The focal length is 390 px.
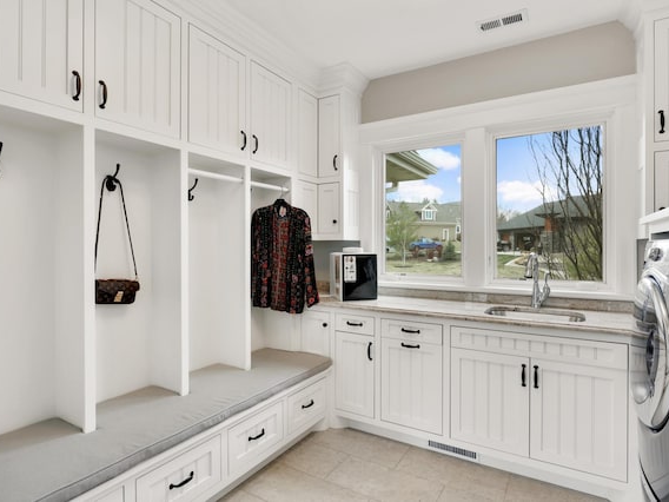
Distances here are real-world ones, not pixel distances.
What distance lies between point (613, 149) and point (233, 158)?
2535 millimetres

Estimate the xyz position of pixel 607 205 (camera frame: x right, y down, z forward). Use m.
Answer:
(1.87, -0.31, 2.60)

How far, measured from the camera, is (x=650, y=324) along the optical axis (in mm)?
1126

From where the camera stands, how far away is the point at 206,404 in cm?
203

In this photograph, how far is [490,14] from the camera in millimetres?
2450

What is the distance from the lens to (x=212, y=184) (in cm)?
273

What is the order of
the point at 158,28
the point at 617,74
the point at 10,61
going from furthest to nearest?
the point at 617,74
the point at 158,28
the point at 10,61

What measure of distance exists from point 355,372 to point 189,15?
248 cm

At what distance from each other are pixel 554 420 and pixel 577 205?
4.91ft

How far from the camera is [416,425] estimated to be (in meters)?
2.53

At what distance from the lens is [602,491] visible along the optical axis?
2070mm

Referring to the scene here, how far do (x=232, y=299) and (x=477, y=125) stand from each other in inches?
87.6

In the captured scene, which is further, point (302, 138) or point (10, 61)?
point (302, 138)

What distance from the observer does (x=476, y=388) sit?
234 centimetres

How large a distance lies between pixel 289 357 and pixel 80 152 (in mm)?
1858

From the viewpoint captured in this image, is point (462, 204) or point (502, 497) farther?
point (462, 204)

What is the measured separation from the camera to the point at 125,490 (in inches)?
61.9

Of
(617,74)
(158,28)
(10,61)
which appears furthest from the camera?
(617,74)

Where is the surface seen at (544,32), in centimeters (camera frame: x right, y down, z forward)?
(146, -152, 264)

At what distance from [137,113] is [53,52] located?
39cm

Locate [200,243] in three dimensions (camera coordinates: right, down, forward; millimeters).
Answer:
(-933, -53, 2712)

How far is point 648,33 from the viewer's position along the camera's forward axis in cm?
209

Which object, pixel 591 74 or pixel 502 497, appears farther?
pixel 591 74
